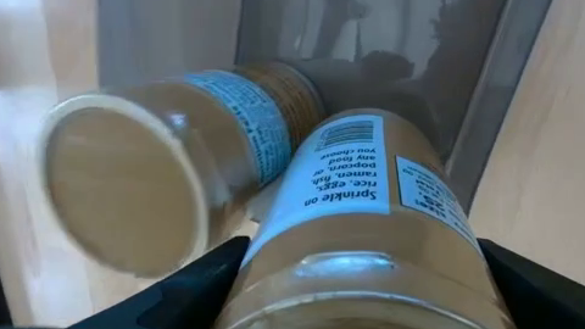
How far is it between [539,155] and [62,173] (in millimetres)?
186

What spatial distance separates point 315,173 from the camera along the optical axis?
0.096 meters

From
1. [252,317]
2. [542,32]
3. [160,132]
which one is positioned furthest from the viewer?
[542,32]

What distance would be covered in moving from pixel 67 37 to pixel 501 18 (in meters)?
0.237

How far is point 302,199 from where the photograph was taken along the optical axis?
0.282 feet

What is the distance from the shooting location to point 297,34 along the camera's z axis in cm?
19.6

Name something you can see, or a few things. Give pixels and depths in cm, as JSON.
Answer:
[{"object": "tan-lidded spice jar", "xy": [360, 271], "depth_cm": 6.0}]

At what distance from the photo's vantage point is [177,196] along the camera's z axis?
10.6 cm

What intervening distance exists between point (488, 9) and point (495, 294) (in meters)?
0.139

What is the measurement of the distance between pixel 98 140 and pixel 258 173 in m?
0.047

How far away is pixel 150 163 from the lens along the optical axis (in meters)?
0.105

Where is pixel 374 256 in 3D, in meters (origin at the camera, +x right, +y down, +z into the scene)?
(0.013, 0.015, 0.063)

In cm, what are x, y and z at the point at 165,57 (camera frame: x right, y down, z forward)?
(-7.0, -5.9, 22.8)

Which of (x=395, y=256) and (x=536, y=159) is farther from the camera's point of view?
(x=536, y=159)

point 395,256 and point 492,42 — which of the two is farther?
point 492,42

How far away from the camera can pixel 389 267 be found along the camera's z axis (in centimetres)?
6.0

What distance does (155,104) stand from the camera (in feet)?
0.346

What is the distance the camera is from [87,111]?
10.6cm
